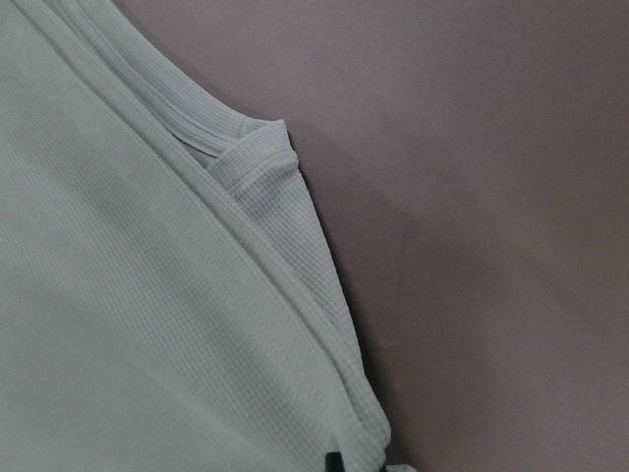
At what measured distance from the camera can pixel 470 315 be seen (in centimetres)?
20.5

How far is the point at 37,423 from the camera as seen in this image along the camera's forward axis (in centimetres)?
23.2

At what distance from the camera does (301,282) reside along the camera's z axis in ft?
0.642

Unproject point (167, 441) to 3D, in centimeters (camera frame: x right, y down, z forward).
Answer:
(-6.9, 9.7, 21.2)

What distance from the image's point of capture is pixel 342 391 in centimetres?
17.2

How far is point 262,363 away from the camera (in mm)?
191

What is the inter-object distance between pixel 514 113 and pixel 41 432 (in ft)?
0.911

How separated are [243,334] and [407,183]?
100 millimetres

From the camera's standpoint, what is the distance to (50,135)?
23.7cm

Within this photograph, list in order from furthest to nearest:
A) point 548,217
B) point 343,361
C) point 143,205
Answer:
point 143,205 → point 548,217 → point 343,361

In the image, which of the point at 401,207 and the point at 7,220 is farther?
the point at 7,220

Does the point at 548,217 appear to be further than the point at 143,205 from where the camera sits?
No

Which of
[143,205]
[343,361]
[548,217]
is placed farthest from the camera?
[143,205]

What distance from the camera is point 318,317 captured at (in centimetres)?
18.8

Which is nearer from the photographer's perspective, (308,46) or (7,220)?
(308,46)

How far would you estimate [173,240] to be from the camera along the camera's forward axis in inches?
8.34

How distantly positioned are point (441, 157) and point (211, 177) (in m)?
0.106

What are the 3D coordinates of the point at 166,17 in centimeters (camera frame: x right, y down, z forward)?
(-7.5, -10.9, 22.8)

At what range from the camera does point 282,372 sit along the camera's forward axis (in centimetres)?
18.7

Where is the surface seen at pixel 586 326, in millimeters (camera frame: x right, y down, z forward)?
(117, 40, 196)

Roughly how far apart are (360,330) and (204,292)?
0.074m

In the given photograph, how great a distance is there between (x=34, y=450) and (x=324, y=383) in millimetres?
168

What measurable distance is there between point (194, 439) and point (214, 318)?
57mm
